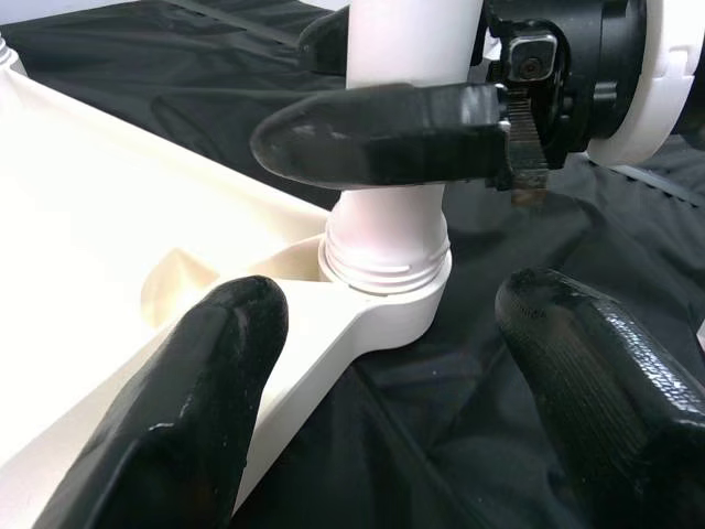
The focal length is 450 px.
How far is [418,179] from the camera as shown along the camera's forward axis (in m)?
0.106

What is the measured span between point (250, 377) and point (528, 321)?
0.169ft

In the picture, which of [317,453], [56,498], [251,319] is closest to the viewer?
[56,498]

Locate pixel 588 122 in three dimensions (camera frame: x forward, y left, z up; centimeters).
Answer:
(11.8, -6.1, 3.7)

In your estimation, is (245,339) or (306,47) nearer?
(245,339)

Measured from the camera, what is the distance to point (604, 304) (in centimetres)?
7.2

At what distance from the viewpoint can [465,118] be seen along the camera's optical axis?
0.322 feet

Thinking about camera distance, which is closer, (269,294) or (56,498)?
(56,498)

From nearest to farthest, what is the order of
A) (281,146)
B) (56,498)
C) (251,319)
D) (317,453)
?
(56,498)
(251,319)
(281,146)
(317,453)

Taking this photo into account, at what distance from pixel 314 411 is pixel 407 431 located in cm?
3.6

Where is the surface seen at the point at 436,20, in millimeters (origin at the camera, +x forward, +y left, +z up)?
(114, -21, 62)

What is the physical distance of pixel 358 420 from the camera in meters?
0.172

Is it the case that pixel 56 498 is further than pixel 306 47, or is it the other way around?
pixel 306 47

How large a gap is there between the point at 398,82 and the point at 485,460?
129 millimetres

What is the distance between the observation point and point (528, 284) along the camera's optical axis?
0.091 meters

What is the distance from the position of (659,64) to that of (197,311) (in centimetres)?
11.7

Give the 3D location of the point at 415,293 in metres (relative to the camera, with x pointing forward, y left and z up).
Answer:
(0.177, -0.024, -0.012)

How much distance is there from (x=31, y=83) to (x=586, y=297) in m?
0.343

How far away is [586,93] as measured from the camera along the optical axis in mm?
113

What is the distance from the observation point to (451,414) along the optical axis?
0.176 m

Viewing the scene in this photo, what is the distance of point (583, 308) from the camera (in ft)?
0.234

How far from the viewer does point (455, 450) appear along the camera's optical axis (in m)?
0.162

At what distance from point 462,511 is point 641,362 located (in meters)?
0.108
